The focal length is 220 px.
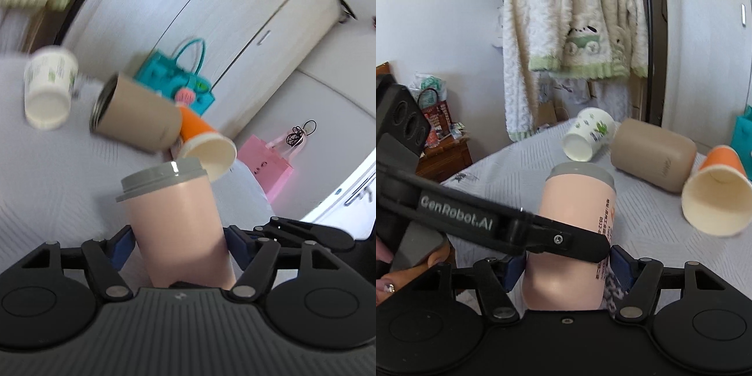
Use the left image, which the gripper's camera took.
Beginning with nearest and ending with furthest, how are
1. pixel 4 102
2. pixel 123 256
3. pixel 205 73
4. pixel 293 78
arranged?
pixel 123 256
pixel 4 102
pixel 205 73
pixel 293 78

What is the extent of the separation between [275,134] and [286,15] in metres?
0.625

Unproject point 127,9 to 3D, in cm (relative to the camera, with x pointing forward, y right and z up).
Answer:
(55.3, -21.1, 64.1)

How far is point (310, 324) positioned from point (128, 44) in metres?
0.889

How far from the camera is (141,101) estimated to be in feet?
0.699

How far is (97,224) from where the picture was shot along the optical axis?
15.9 centimetres

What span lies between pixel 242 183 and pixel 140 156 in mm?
249

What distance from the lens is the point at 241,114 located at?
110.6 cm

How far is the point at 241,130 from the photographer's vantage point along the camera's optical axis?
47.28 inches

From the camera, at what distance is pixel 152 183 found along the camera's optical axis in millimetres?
118

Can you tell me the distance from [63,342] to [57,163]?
0.555 ft

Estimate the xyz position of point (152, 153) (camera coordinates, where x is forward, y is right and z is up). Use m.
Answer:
(0.283, -0.047, 0.046)

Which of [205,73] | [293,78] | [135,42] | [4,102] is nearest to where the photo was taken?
[4,102]

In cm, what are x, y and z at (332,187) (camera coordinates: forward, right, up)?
(71.0, 56.9, -0.3)

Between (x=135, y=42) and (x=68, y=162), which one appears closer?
(x=68, y=162)

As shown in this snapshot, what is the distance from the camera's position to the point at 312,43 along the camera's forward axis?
2.733ft

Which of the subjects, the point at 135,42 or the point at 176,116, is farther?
the point at 135,42

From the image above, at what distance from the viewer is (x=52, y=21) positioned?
59.3 cm

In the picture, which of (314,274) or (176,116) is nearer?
(314,274)

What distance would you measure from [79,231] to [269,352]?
0.478ft

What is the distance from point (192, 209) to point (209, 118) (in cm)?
101.5

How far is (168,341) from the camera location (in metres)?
0.042

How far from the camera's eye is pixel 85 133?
0.720 feet
